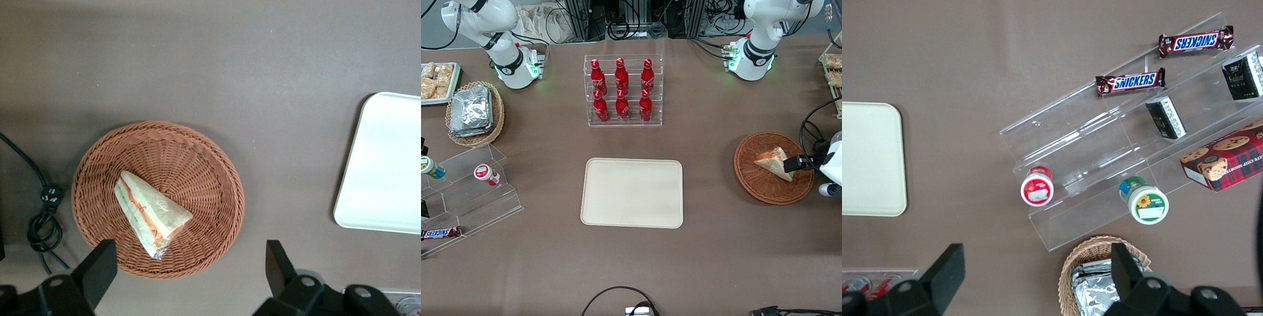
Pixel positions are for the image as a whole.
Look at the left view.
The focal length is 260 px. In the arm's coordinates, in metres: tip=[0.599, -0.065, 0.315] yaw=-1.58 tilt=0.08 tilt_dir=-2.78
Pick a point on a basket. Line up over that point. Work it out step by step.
Basket: pixel (211, 177)
Going straight down, the gripper lands at: (199, 151)
Error right in the image ~ 0.021 m
Error up in the image ~ -0.052 m
Image right, in the arm's axes = (cos(yaw), sin(yaw)) = (cos(-1.58), sin(-1.58)) = (-0.009, -1.000)
Image up, in the arm's axes = (-sin(yaw), cos(yaw)) = (1.000, -0.009)
Move = error right * image right + error up * image up = 0.021 * (-0.009, -1.000) + (-0.052) * (1.000, -0.009) = (-0.052, -0.021) m
New position = tip + move = (0.599, -0.065) + (-0.052, -0.021) = (0.547, -0.086) m
Length of the move = sqrt((-0.052)**2 + (-0.021)**2) = 0.056 m
Lined up before the move (within 0.02 m)? 0.056 >= 0.02, so no
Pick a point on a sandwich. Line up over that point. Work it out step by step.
Sandwich: pixel (151, 214)
Going straight down, the gripper lands at: (199, 151)
Error right in the image ~ -0.075 m
Error up in the image ~ -0.083 m
Image right, in the arm's axes = (cos(yaw), sin(yaw)) = (cos(-1.58), sin(-1.58)) = (-0.009, -1.000)
Image up, in the arm's axes = (-sin(yaw), cos(yaw)) = (1.000, -0.009)
Move = error right * image right + error up * image up = -0.075 * (-0.009, -1.000) + (-0.083) * (1.000, -0.009) = (-0.082, 0.076) m
New position = tip + move = (0.599, -0.065) + (-0.082, 0.076) = (0.517, 0.011) m
Length of the move = sqrt((-0.082)**2 + 0.076**2) = 0.112 m
Lined up before the move (within 0.02 m)? 0.112 >= 0.02, so no
